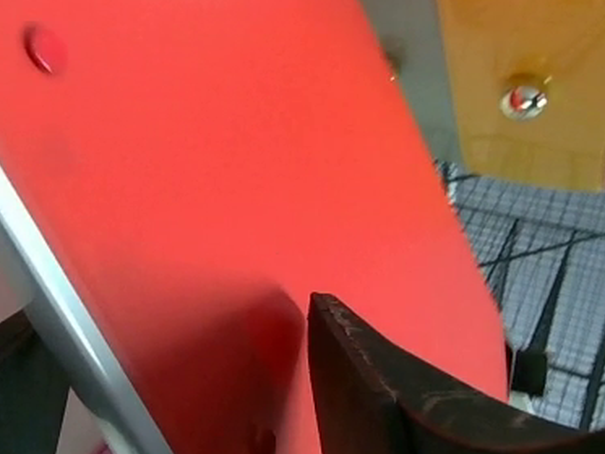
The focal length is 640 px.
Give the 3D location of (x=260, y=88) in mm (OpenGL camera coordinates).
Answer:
(-11, 35, -160)

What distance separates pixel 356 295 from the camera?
0.594 ft

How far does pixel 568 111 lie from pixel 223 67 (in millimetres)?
259

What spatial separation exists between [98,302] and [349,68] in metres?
0.156

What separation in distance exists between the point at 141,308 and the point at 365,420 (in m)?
0.038

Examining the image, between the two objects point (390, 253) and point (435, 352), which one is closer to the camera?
point (390, 253)

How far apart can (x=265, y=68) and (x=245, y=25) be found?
12 millimetres

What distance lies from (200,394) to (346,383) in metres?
0.025

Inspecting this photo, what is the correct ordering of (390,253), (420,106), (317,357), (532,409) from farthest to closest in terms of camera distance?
(420,106), (532,409), (390,253), (317,357)

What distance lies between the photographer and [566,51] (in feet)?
1.026

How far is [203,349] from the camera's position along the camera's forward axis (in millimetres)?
111

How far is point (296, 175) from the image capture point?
16.5cm

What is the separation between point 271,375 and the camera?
131 millimetres

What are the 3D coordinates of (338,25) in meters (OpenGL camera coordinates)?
(0.012, 0.071, -0.228)

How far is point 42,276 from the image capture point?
8.5 cm

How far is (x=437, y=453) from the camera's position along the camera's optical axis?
6.5 centimetres

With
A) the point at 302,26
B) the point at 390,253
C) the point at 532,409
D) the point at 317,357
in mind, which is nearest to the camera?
the point at 317,357

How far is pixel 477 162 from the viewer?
1.412 ft

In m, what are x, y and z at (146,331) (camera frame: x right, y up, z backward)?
(-0.025, -0.017, -0.099)

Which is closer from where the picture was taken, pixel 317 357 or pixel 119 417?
pixel 119 417

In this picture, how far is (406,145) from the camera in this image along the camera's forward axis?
0.875 feet

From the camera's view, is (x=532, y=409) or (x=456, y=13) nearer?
(x=456, y=13)

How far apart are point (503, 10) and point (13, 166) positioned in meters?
0.269
